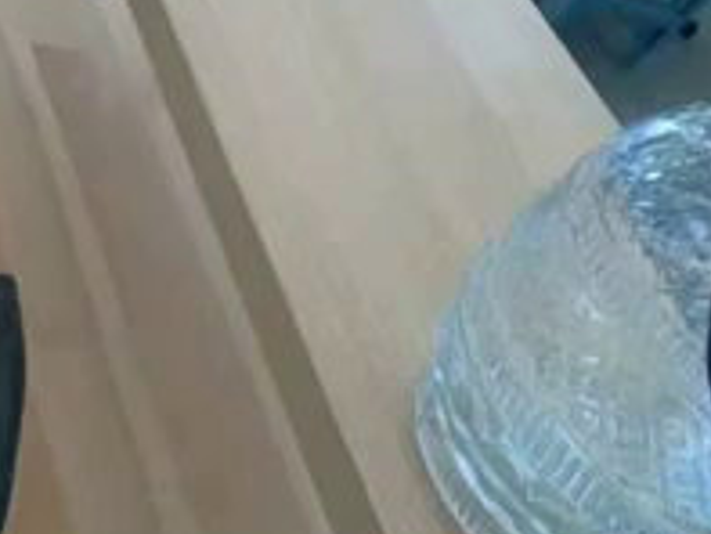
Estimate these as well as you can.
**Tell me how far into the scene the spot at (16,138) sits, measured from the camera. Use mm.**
It's 445 millimetres away.

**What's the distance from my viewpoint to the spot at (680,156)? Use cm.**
Somewhere near 19.9 centimetres.

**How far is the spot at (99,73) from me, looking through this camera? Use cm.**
Around 50.9 centimetres.

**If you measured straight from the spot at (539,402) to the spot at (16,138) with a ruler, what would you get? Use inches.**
About 11.9 inches apart.

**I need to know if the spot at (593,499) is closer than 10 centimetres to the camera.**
No

